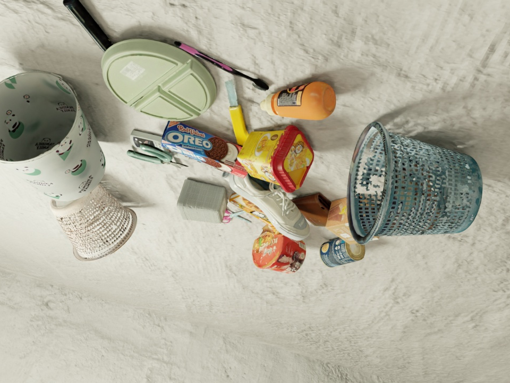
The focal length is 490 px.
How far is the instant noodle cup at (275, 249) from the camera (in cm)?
141.4
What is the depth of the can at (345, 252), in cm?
135.8
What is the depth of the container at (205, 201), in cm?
131.9
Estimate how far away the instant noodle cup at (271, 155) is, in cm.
102.1
